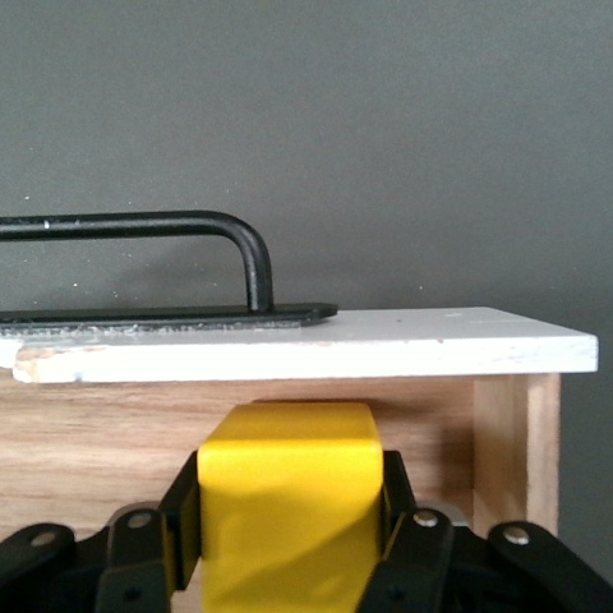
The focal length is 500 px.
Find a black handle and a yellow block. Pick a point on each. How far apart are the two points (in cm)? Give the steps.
Black handle: pixel (165, 222), depth ≈ 14.6 cm
Yellow block: pixel (290, 471), depth ≈ 13.3 cm
Gap in the image plane ≈ 7.9 cm
Depth gap = 14.6 − 13.3 = 1.3 cm
Distance = √(gap in the image plane² + depth gap²) = √(7.9² + 1.3²) = 8.0 cm
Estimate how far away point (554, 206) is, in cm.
29.9
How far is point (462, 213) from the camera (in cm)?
29.9
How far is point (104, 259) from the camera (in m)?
0.301
